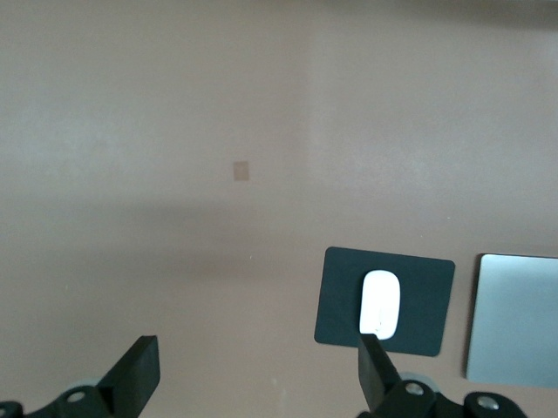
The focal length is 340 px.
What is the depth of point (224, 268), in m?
0.542
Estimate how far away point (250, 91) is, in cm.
51.2
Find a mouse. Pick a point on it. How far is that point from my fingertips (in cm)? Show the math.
Where the fingertips would meet: at (260, 340), depth ≈ 16.4 cm
Mouse: at (380, 303), depth ≈ 53.2 cm
Forward = object depth − fingertip depth = 53.2 − 16.4 = 36.8 cm
Right of the fingertips ≈ 16.6 cm
Down from the fingertips ≈ 8.1 cm
Straight-line distance = √(forward² + right² + down²) = √(36.8² + 16.6² + 8.1²) = 41.2 cm
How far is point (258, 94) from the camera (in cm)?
51.2
